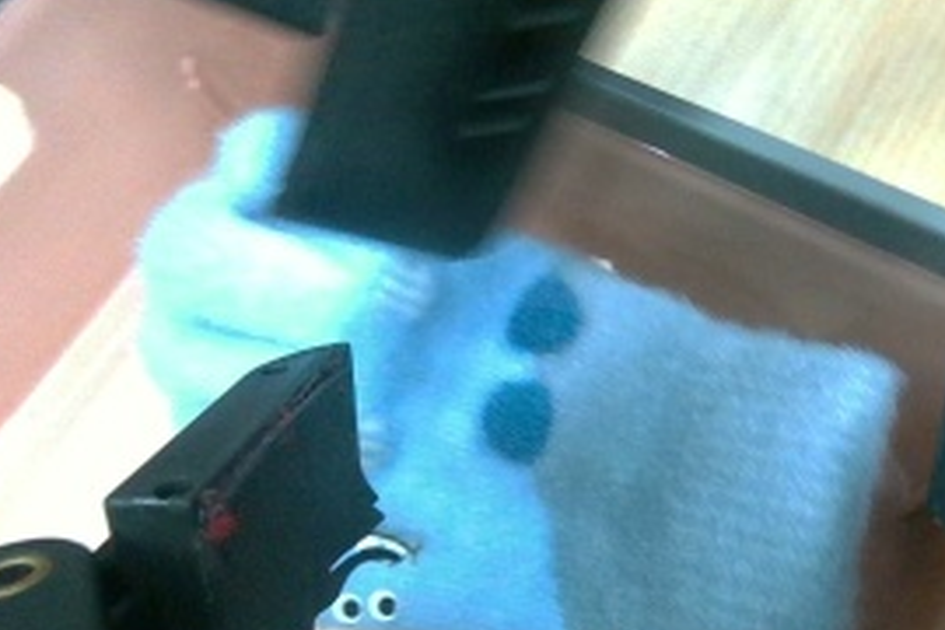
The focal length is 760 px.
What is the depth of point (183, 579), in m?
0.06
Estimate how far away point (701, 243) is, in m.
0.15
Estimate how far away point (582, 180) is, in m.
0.16
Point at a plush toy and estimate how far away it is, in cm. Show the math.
Pixel: (624, 449)
Edges: (147, 301), (852, 594)
Size in pixels = sqrt((852 - 147)**2 + (594 - 301)**2) = 763 px
Actual size ~ 12.7 cm
Depth = focal length * actual size / size in pixels = 760 * 12.7 / 763 = 12.7 cm
